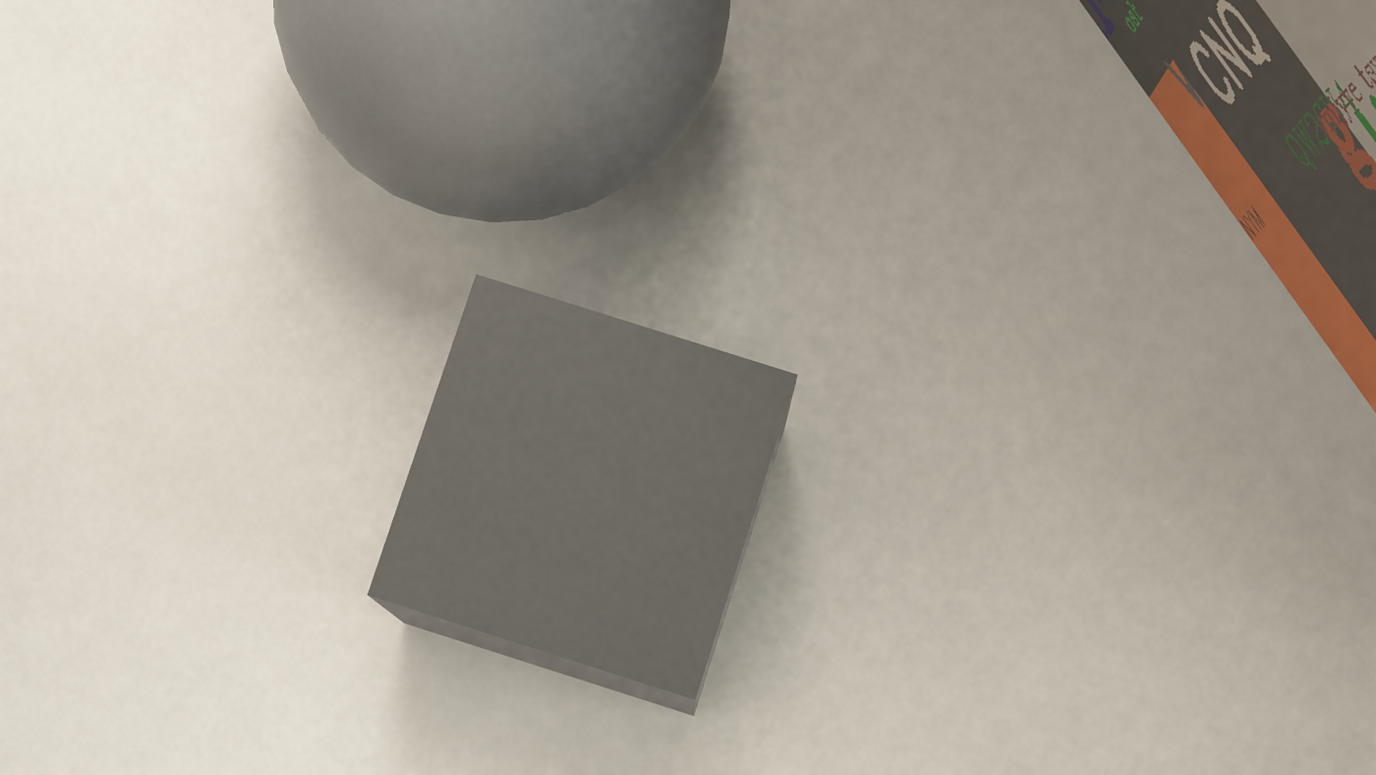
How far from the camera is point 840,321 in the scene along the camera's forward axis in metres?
0.34

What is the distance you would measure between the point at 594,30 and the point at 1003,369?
0.260ft

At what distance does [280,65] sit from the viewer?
34.8 centimetres

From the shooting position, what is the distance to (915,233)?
13.56 inches

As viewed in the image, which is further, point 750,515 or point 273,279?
point 273,279

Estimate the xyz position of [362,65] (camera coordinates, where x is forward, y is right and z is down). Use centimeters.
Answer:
(29.9, -3.8, -3.7)

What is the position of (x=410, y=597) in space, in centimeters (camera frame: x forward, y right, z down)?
(29.6, -3.2, 2.4)

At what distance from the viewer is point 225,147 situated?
34.6cm

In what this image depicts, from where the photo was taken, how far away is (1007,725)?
333 mm

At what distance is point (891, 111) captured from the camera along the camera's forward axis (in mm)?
347

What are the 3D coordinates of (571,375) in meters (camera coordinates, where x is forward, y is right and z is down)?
(0.301, -0.014, -0.001)

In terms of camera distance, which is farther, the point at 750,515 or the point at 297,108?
the point at 297,108

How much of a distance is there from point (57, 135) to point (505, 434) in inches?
3.49

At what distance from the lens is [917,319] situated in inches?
13.48

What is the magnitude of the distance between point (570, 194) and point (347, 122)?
2.8cm

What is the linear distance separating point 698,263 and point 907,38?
0.138ft

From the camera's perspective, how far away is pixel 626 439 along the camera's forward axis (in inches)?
11.79

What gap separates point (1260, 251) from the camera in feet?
1.12

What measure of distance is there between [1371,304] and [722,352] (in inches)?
3.24

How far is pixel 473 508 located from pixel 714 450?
2.9 centimetres
